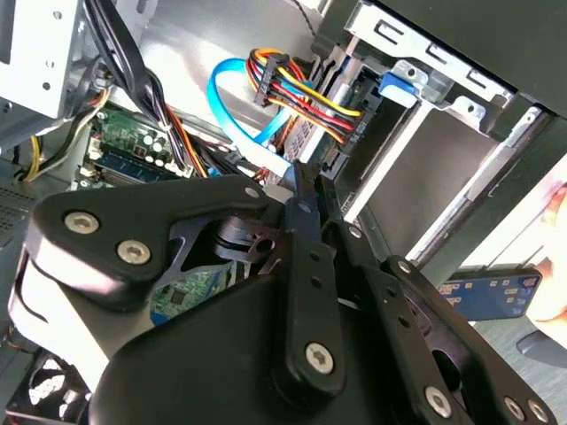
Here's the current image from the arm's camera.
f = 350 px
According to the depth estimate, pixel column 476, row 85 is 152 millimeters from the camera.
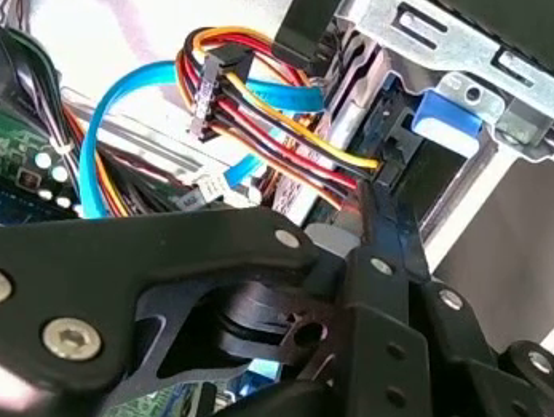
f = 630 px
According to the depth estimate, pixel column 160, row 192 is 290 millimeters from the camera.
